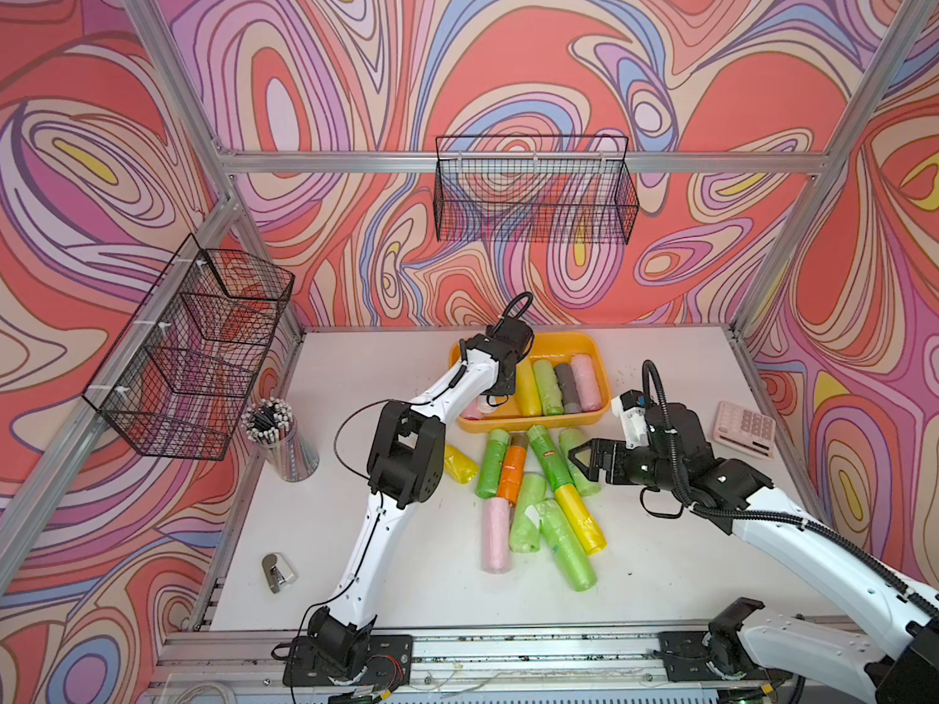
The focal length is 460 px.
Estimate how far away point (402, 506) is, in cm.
63.5
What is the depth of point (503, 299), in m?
1.200
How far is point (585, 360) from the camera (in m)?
1.102
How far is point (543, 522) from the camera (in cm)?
86.1
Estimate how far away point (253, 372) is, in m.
0.720
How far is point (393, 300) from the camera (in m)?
1.189
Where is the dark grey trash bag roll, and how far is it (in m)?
(569, 396), 1.041 m
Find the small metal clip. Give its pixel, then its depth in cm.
(274, 566), 82.0 cm
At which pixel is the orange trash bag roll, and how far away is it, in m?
(509, 487), 0.918 m
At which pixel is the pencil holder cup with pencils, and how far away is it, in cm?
(269, 422), 87.2 cm
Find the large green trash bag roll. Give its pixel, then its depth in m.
(572, 561), 0.814 m
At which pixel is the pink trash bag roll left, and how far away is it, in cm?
(497, 512), 86.8 cm
